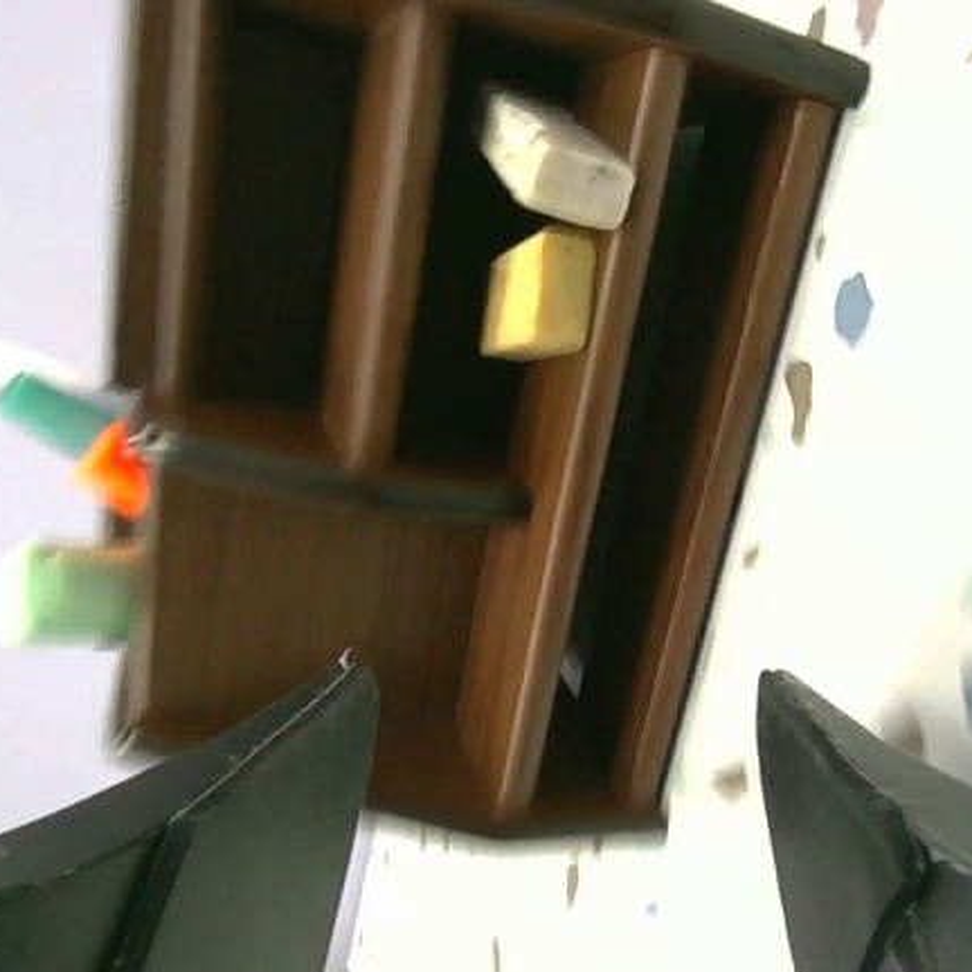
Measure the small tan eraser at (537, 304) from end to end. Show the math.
True size ≈ 2.6 cm
Edge pixels: (533, 359), (545, 229)
Size in the image = sqrt((545 - 533)^2 + (359 - 229)^2) = 131 px
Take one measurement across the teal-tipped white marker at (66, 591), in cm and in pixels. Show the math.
True size ≈ 2.3 cm
Edge pixels: (66, 543), (66, 644)
Size in the image = 644 - 543 = 101 px
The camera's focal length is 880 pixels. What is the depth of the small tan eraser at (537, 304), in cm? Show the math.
Depth = focal length * true size / size in the image = 880 * 2.6 / 131 = 17.5 cm
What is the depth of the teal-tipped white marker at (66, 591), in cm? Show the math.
Depth = focal length * true size / size in the image = 880 * 2.3 / 101 = 20.0 cm
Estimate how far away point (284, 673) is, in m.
0.21
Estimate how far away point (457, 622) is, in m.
0.23
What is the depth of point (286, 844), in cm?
11.0
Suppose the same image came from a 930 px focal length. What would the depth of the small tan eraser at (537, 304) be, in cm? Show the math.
Depth = focal length * true size / size in the image = 930 * 2.6 / 131 = 18.5 cm
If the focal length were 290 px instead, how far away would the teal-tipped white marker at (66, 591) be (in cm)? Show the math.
Depth = focal length * true size / size in the image = 290 * 2.3 / 101 = 6.6 cm
